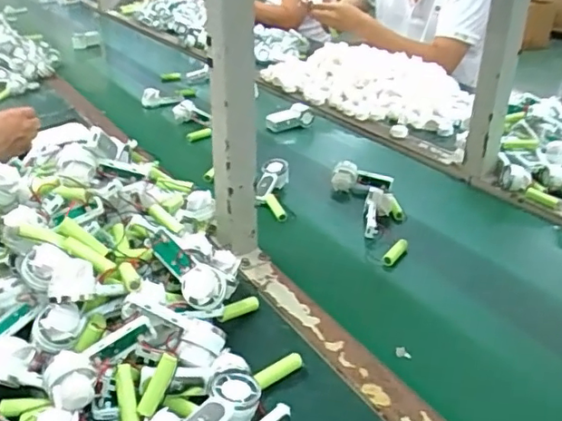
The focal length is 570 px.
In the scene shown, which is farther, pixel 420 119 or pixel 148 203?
pixel 420 119

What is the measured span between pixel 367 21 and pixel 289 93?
0.394 meters

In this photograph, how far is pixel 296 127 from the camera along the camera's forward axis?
119.0 centimetres

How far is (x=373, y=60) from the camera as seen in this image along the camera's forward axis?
4.462 feet

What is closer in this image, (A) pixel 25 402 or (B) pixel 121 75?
(A) pixel 25 402

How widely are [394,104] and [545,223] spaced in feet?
1.507

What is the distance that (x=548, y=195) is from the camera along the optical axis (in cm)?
84.1

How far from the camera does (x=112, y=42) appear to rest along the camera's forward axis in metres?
2.621

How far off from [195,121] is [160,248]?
71.7 cm

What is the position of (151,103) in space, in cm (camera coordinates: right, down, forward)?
(-30.8, -25.4, 136.7)

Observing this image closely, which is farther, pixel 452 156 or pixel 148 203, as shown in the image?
pixel 452 156

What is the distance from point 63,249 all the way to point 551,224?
63.9cm

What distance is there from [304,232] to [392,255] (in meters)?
0.145

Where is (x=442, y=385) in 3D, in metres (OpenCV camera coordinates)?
(0.175, 0.188, 0.619)

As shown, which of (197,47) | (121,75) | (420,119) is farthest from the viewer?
(197,47)

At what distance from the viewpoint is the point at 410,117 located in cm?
113.8

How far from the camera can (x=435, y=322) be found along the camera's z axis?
656mm

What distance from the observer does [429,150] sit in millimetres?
1034

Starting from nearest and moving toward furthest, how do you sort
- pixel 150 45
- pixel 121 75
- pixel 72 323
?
pixel 72 323 < pixel 121 75 < pixel 150 45

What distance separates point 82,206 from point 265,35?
1340mm

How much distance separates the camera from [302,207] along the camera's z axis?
2.959 feet

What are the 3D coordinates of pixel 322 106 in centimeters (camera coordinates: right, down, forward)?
(9.3, -23.4, 129.5)

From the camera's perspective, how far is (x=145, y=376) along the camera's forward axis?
482 millimetres
